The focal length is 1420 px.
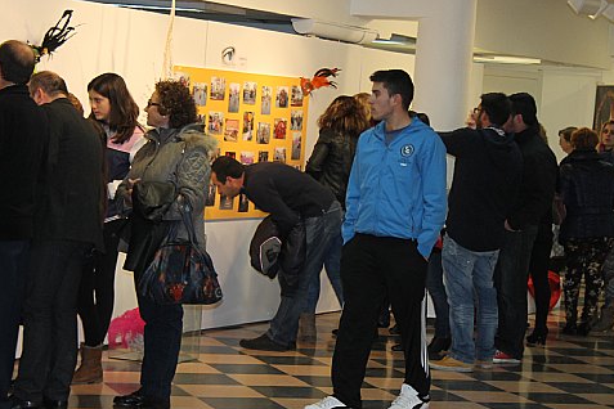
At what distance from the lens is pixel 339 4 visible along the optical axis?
11146mm

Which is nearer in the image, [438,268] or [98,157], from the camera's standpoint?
[98,157]

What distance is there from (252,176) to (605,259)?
11.2 feet

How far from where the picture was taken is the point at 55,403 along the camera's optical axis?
655 cm

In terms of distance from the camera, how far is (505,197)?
8.49m

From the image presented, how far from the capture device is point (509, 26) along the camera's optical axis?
13567mm

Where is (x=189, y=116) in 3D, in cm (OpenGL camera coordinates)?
(-55, 42, -668)

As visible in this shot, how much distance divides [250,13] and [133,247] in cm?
427

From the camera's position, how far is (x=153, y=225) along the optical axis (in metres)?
6.61

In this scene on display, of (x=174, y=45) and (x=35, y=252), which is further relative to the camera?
(x=174, y=45)

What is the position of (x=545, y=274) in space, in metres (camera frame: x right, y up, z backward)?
(1.76, -0.52, -10.42)

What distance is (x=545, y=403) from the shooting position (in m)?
7.82

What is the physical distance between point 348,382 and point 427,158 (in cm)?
116

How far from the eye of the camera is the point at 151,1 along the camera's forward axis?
10844 millimetres

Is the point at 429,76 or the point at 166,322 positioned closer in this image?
the point at 166,322

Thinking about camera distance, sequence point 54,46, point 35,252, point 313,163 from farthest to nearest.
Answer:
point 313,163
point 54,46
point 35,252

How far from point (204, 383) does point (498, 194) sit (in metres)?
2.15

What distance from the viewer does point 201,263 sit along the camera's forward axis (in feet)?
21.6

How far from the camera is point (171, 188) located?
6.46m

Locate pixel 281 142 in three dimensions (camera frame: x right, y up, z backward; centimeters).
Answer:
(-19, 45, -1027)

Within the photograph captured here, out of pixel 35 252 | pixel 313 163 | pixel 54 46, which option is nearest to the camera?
pixel 35 252

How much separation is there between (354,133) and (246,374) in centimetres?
222

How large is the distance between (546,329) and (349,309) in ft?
11.8
